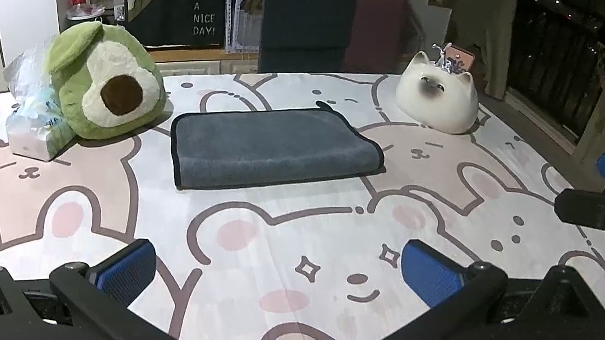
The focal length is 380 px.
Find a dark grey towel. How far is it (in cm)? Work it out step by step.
Location: (269, 147)
Edge pixels: (171, 154), (366, 137)
Span in pixels = √((366 - 171)² + (154 - 137)²) = 196 px
Actual span ≈ 29.1 cm
Distance from the camera = focal length × actual span / span in pixels = 380 × 29.1 / 196 = 56.4 cm
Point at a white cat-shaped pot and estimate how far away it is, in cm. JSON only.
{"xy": [437, 101], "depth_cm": 62.7}
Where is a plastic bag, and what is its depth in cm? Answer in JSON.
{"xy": [32, 110], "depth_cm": 44.5}
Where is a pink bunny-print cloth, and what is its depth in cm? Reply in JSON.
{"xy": [280, 240], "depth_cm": 41.0}
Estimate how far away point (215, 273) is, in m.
0.364
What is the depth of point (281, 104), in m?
0.668
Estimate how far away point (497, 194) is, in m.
0.510
